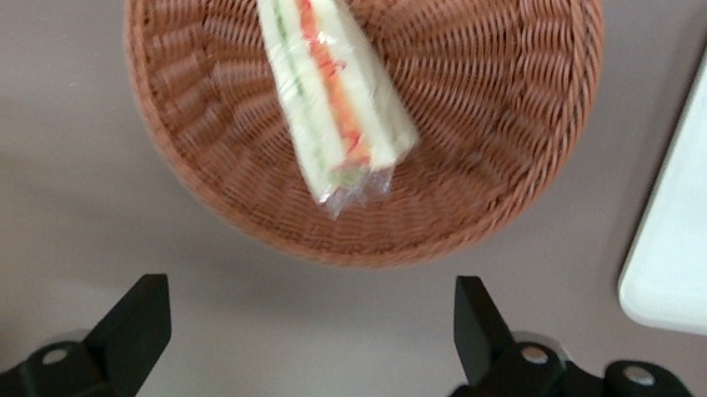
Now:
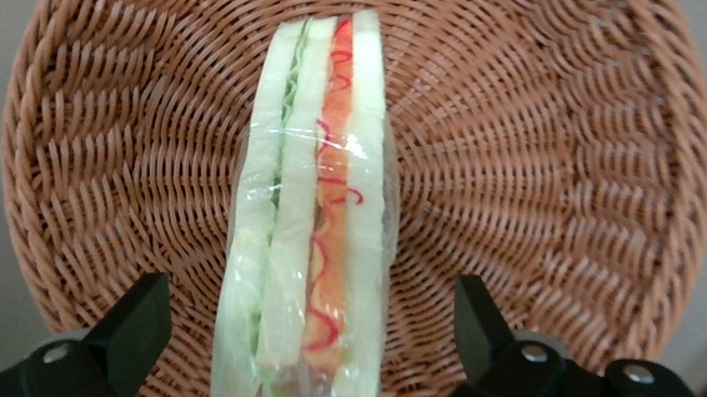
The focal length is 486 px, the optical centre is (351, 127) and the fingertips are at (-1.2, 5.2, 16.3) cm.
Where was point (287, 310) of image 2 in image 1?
[331, 141]
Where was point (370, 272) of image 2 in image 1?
[364, 101]
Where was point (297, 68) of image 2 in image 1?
[278, 11]
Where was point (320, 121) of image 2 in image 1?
[304, 35]
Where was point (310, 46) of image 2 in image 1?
out of view
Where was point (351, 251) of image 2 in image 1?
[349, 95]
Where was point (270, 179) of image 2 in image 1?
[293, 82]
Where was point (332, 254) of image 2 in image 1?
[341, 102]
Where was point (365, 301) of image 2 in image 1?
[368, 116]
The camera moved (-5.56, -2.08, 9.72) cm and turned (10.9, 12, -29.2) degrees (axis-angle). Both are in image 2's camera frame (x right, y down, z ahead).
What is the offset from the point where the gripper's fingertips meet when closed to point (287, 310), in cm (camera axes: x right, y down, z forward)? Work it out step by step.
Same point in image 1: (331, 141)
Lens distortion: small
Corrected for the turn = (331, 141) rotated by (-10.9, -12, 29.2) degrees = (201, 195)
Disparity in y = 195 - 310 = -115 px
Pixels from centre = 195 - 127 = 68 px
Depth = (focal length · move down - pixels from centre · move ahead) / disparity = (486 · (-2.08) - 68 · 9.72) / (-115) = (-1010.88 - 660.96) / (-115) = -1671.84 / (-115) = 14.5 cm
Right of the camera = (x - centre x) · depth / focal length = (287 - 351) · 14.5 / 486 = -1.9 cm
Down from the camera = (y - centre y) · depth / focal length = (310 - 127) · 14.5 / 486 = 5.5 cm
Offset = (right, down, depth) - fingertips = (-1.9, 5.5, 14.5) - (-1.2, 5.2, 16.3) = (-0.7, 0.3, -1.8) cm
If I closed now, would that point be between the fingertips? yes
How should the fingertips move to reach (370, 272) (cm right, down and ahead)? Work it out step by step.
Same point in image 1: (364, 101)
Lens distortion: small
Corrected for the turn = (364, 101) rotated by (-10.9, -12, 29.2) degrees = (253, 174)
Disparity in x = 253 - 370 = -117 px
Pixels from centre = 253 - 351 = -98 px
Depth = (focal length · move right - pixels from centre · move ahead) / disparity = (486 · (-5.56) - (-98) · 9.72) / (-117) = (-2702.16 - (-952.56)) / (-117) = -1749.6 / (-117) = 15.0 cm
Right of the camera = (x - centre x) · depth / focal length = (370 - 351) · 15.0 / 486 = 0.6 cm
Down from the camera = (y - centre y) · depth / focal length = (272 - 127) · 15.0 / 486 = 4.5 cm
Offset = (right, down, depth) - fingertips = (0.6, 4.5, 15.0) - (-1.2, 5.2, 16.3) = (1.8, -0.7, -1.3) cm
If I closed now, would that point be between the fingertips? yes
